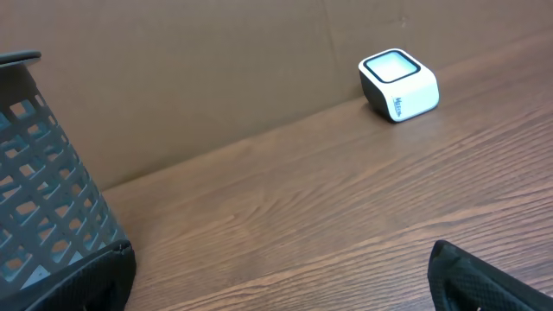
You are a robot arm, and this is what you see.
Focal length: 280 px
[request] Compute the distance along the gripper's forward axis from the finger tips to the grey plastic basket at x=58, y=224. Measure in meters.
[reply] 0.134
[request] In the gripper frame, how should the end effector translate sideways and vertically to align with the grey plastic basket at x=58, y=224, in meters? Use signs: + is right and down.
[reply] (-0.205, 0.099)
